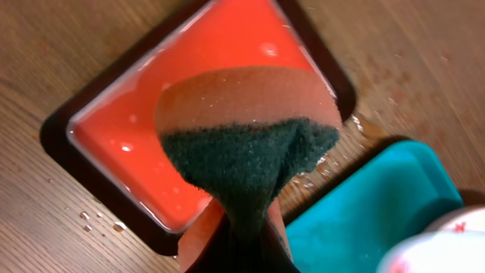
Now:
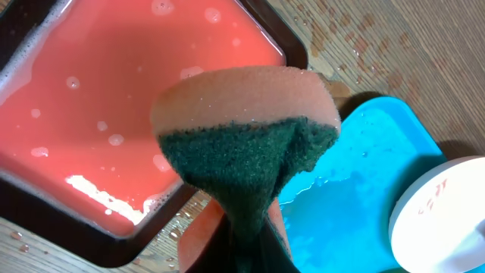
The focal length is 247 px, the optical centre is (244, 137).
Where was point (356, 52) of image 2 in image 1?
[393, 101]
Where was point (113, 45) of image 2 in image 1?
[202, 70]
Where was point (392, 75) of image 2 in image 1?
[422, 125]
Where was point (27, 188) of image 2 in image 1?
[107, 175]
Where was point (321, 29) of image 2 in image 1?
[367, 79]
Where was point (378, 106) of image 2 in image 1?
[407, 148]
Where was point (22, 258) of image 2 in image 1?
[83, 237]
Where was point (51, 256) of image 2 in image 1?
[106, 239]
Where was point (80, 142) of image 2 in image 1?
[157, 143]
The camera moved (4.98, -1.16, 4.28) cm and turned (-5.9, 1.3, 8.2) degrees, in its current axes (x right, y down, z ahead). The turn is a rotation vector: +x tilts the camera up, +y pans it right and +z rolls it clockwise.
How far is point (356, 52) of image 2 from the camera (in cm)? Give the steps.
Same point in image 1: (393, 101)
Lens distortion: small
Corrected for the turn = (393, 101) rotated by (5.9, -1.3, -8.2) degrees = (381, 54)
Parallax in x = 381 - 356 = 25 px
Pixels from centre = 381 - 244 = 137 px
Depth = (focal length × move right - pixels from centre × move ahead) / parallax = (247 × 4.98 - 137 × 4.28) / 25 = (1230.06 - 586.36) / 25 = 643.7 / 25 = 25.7 cm
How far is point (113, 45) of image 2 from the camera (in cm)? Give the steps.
Same point in image 1: (202, 70)
Lens distortion: small
Corrected for the turn = (202, 70) rotated by (5.9, -1.3, -8.2) degrees = (183, 49)
Parallax in x = 183 - 113 = 70 px
Pixels from centre = 183 - 244 = -61 px
Depth = (focal length × move right - pixels from centre × move ahead) / parallax = (247 × 4.98 - (-61) × 4.28) / 70 = (1230.06 - (-261.08)) / 70 = 1491.14 / 70 = 21.3 cm
